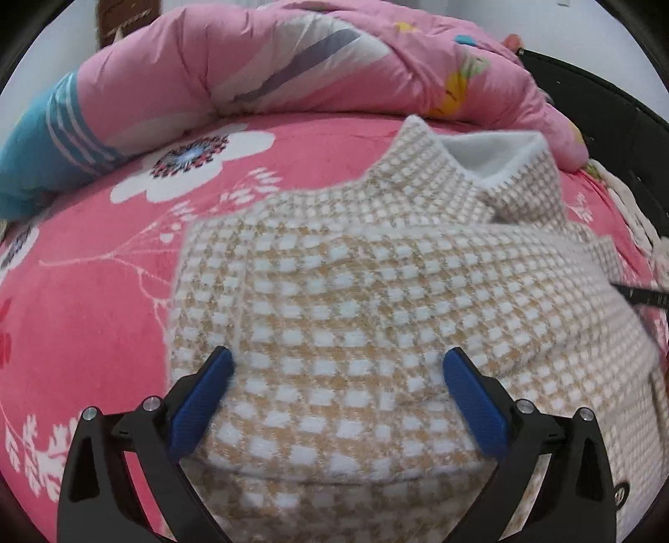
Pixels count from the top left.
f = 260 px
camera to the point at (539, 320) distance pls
around 120 mm
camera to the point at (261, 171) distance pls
around 257 mm
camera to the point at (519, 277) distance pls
around 141 mm
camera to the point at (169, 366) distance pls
around 104 mm
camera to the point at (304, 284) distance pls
around 137 mm
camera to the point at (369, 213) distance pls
around 181 mm
